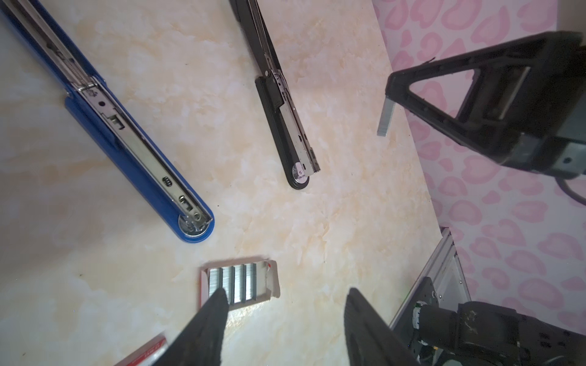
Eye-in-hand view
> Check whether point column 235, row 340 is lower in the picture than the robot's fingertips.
Yes.
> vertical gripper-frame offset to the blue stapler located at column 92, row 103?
Looking through the wrist camera, the vertical separation between the gripper's forward line and the blue stapler is 6.8 cm up.
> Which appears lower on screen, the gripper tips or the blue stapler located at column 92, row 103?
In the picture, the gripper tips appear lower than the blue stapler located at column 92, row 103.
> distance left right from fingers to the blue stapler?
In the left-right direction, the blue stapler is displaced from the claw by 14.3 cm left.
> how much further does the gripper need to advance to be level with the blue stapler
Along the tool axis, the blue stapler sits beyond the tool tip by 10.3 cm.
